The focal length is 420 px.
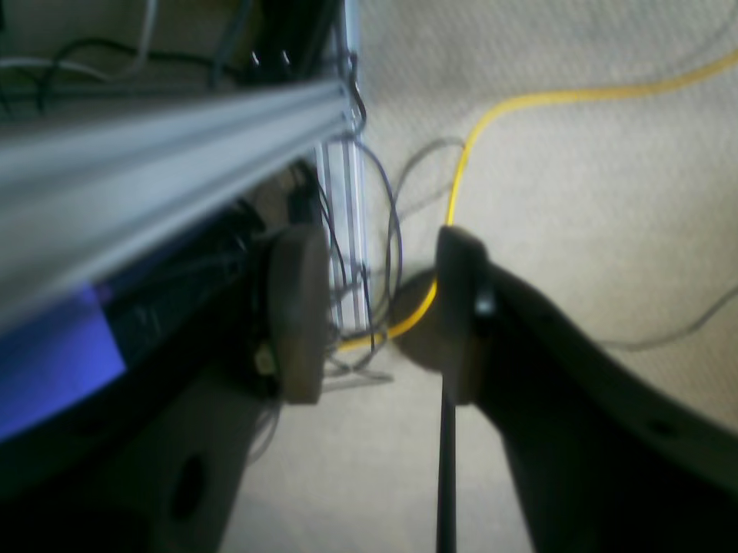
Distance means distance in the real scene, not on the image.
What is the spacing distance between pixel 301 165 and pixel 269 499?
38.54 inches

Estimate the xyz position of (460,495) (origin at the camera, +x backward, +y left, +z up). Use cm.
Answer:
(-103.8, -22.7, -54.5)

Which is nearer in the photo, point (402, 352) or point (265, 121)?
point (265, 121)

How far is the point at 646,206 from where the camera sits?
2.086 feet

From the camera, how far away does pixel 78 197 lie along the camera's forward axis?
0.167 meters

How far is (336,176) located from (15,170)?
1.771 feet

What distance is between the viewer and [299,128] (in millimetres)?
398

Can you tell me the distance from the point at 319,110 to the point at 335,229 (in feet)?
0.902

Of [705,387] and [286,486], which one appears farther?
[286,486]

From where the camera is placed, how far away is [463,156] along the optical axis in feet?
2.123

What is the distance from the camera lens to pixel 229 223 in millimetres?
712

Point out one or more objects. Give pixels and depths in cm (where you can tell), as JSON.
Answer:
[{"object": "yellow cable", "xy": [471, 130]}, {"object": "grey aluminium rail", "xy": [118, 146], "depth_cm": 18.6}]

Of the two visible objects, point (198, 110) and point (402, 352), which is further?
point (402, 352)

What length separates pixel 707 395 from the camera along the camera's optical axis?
0.772 m

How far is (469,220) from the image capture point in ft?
2.273

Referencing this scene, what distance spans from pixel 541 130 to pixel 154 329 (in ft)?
1.963

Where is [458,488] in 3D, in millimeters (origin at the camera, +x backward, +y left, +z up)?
(-1023, -220, -518)

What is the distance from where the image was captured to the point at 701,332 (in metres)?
0.717
